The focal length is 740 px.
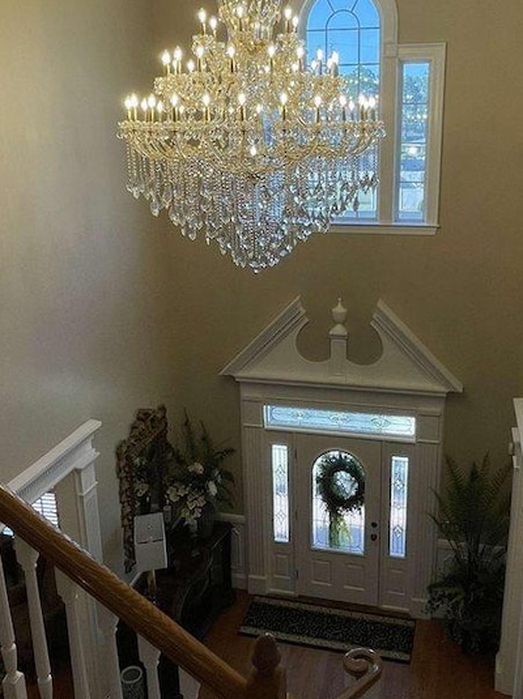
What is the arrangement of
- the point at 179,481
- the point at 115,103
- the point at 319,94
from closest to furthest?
the point at 319,94, the point at 115,103, the point at 179,481

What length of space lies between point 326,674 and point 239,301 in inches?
136

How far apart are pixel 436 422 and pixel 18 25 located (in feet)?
15.1

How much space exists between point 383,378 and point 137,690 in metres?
3.28

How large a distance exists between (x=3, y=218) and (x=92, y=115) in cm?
140

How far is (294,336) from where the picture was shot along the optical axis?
22.8 ft

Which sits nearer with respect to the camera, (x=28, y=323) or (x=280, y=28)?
(x=28, y=323)

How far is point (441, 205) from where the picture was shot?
6.28m

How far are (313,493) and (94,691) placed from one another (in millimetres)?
2755

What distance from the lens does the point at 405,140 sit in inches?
247

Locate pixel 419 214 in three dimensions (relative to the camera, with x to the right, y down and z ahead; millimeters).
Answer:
(1381, -1181, 6421)

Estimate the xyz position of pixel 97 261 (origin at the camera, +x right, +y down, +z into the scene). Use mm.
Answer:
(-1241, -668, 5692)

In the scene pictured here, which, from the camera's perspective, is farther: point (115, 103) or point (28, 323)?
point (115, 103)

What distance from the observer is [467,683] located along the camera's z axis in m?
6.38

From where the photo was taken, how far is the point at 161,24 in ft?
21.2

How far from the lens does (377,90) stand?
619cm

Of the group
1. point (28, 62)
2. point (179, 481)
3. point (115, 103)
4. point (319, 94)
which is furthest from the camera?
point (179, 481)

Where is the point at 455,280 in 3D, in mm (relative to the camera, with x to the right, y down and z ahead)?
(1702, -609, 6420)

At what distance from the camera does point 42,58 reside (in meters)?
4.84

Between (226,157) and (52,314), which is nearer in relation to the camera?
(226,157)

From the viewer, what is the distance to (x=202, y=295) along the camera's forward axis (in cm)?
712

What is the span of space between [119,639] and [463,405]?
356cm

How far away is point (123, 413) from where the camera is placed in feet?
20.7
